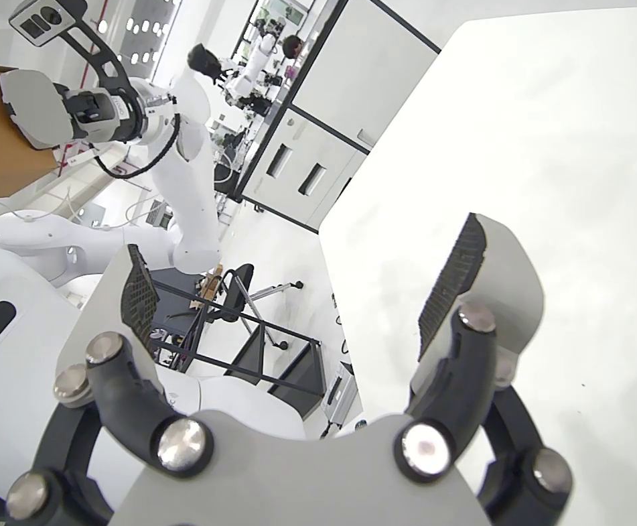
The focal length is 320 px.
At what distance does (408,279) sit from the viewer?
499 millimetres

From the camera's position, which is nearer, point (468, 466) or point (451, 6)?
point (468, 466)

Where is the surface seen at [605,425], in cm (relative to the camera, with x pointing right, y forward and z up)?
(21.4, 24.2, -12.2)

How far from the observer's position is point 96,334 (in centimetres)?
8.4

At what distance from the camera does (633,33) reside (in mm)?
306

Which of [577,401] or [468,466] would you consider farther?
[468,466]

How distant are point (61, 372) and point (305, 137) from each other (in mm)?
1011

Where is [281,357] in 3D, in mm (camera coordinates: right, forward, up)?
(-281, 2316, -654)

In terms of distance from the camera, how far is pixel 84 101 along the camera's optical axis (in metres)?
0.275

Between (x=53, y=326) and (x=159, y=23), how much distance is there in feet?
24.280

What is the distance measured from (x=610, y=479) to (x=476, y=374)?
0.874ft

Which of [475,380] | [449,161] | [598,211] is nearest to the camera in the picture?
[475,380]

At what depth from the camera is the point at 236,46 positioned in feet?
18.703

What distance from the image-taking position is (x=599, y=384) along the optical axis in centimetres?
25.4

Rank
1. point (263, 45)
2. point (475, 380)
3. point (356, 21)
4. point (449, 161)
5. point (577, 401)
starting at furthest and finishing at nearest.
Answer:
point (263, 45) → point (356, 21) → point (449, 161) → point (577, 401) → point (475, 380)

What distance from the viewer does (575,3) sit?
0.990 metres

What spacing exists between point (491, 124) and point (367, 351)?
395 millimetres

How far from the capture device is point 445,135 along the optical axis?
54.7 cm

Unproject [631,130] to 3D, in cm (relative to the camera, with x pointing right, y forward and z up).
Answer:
(30.4, 28.7, 12.5)

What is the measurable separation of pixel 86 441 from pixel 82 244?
578 mm

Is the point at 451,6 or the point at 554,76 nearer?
the point at 554,76

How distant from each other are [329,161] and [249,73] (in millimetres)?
1106

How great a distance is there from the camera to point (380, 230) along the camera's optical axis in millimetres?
615
